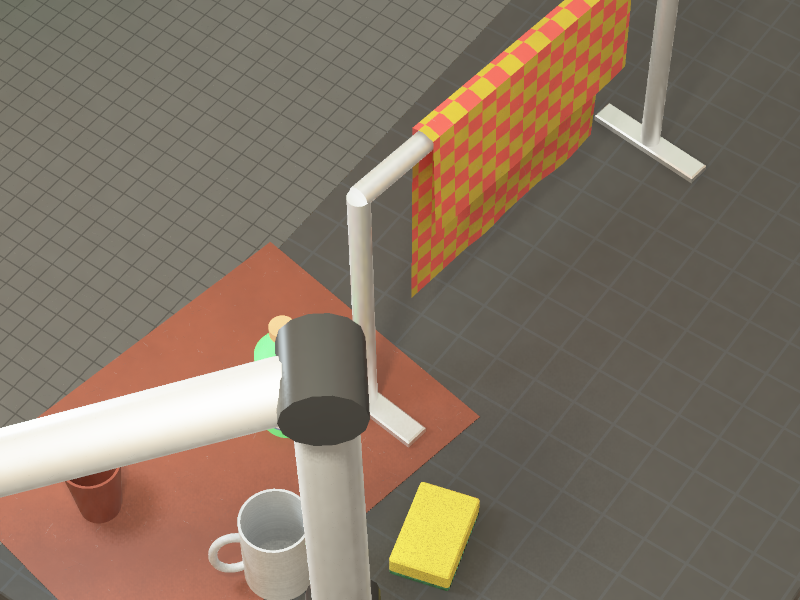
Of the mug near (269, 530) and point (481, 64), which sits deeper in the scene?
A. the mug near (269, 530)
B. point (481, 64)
B. point (481, 64)

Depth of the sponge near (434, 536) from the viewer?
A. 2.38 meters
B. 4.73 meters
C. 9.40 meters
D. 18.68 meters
A. 2.38 meters

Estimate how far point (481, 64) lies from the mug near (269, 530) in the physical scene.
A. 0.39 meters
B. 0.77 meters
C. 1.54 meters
B. 0.77 meters

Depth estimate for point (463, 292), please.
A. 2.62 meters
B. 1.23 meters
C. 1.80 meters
A. 2.62 meters

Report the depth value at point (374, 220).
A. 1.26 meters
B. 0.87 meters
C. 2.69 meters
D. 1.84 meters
C. 2.69 meters

